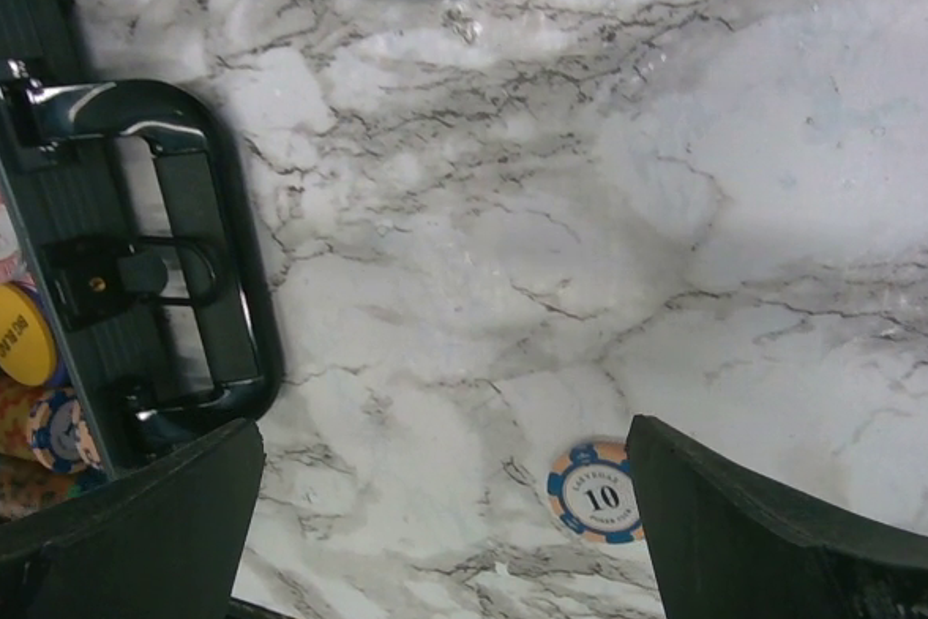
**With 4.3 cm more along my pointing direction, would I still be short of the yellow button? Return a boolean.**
True

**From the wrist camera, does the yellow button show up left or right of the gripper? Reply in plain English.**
For alignment with the yellow button, the direction of travel is left.

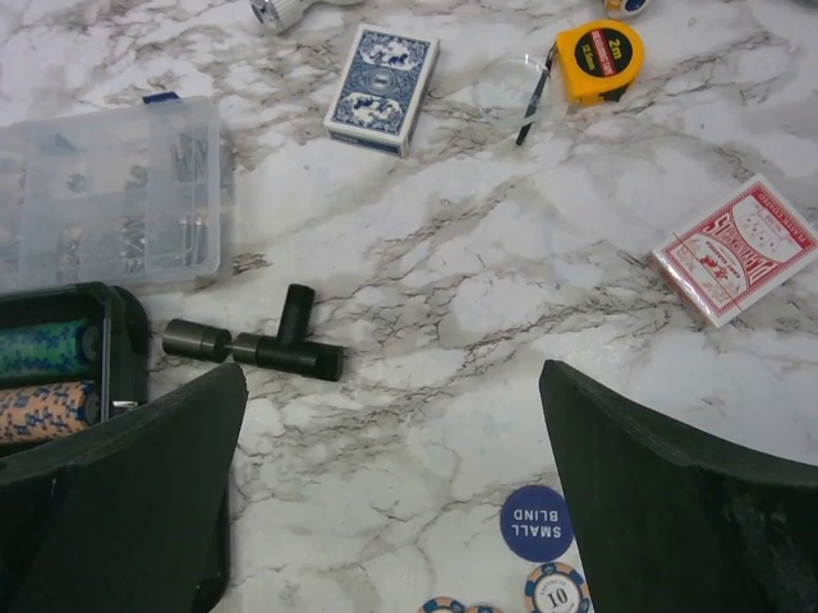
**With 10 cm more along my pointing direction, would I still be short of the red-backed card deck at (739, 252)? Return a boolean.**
True

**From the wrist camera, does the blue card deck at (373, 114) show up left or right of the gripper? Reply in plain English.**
For alignment with the blue card deck at (373, 114), the direction of travel is left.

